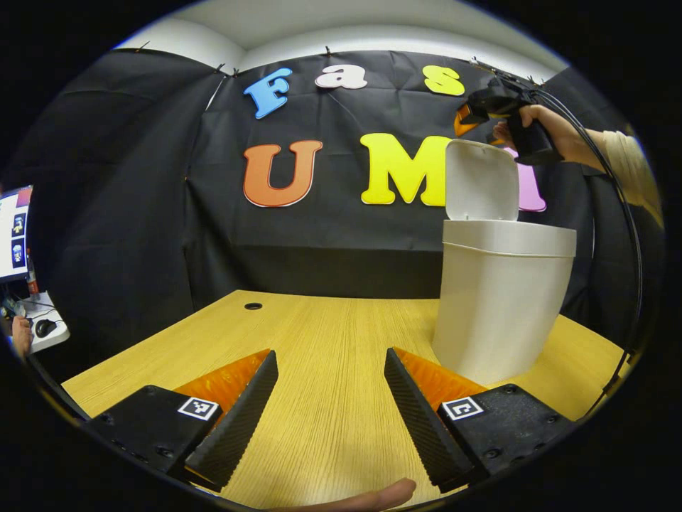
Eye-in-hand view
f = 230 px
> I'd like the distance from the camera to the spot at pixel (348, 380). Tell me briefly.
Close to 11.4 inches.
> 40 inches — is the spot at pixel (374, 334) closer than that to the camera?
Yep.
> Camera distance of the spot at pixel (264, 183)? Tell me briefly.
Roughly 28.3 inches from the viewpoint.
